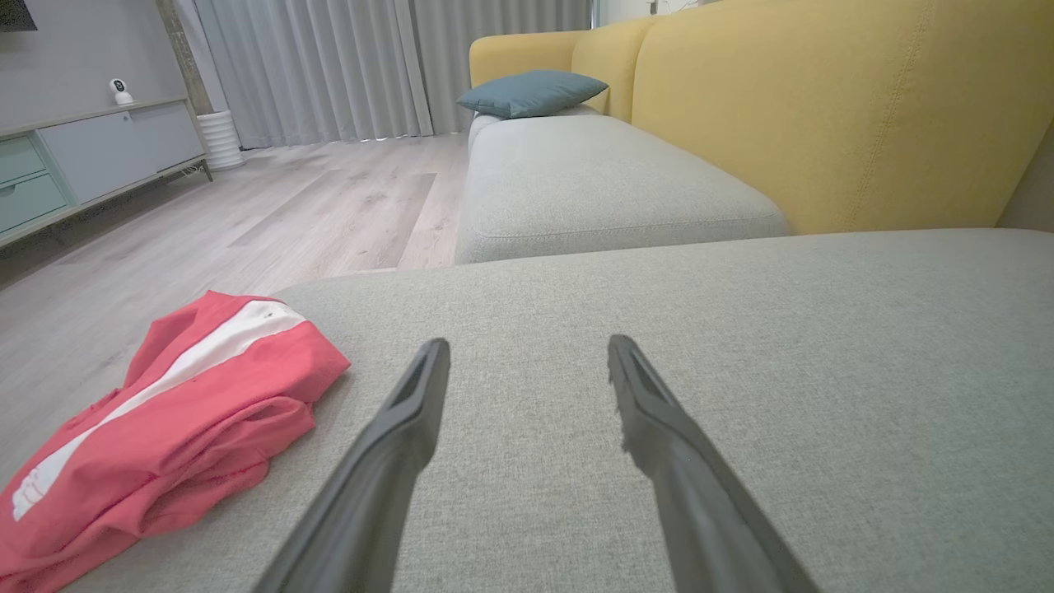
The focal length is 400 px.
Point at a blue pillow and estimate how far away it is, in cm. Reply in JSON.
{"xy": [531, 91], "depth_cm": 157.2}
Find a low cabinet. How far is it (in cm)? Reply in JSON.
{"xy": [81, 156], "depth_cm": 165.3}
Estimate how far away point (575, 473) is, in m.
0.22
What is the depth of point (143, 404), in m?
0.22
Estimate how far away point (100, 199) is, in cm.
174.1
